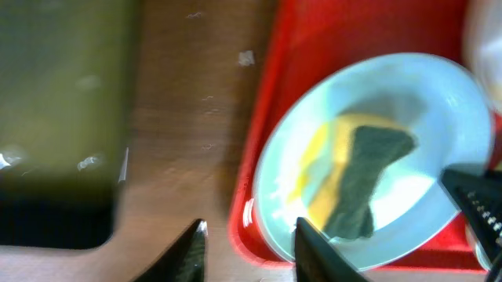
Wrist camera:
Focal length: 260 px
How far across, left or right, is the red tray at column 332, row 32 from the jaws in cm? Digits only. Use signs: + is right.
=> 5.2
Operator here: in the gripper camera, should I jog up or down to aim at the red tray?
=> up
How far should the end effector advance along its axis to be level with the red tray in cm? Digits only.
=> 10.7
